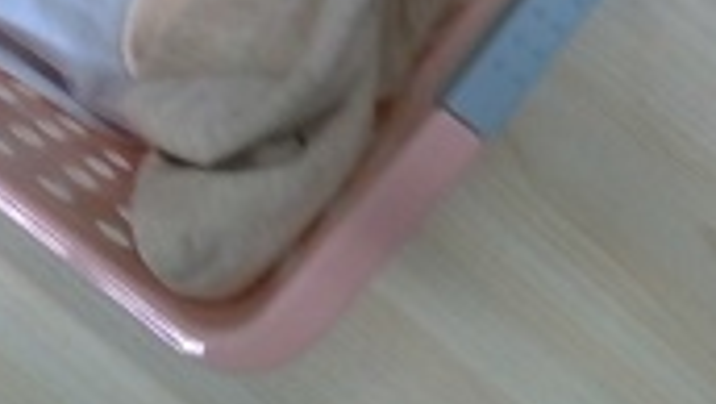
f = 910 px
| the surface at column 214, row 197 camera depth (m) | 0.167 |
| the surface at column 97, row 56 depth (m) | 0.219 |
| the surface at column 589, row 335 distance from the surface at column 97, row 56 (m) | 0.151 |
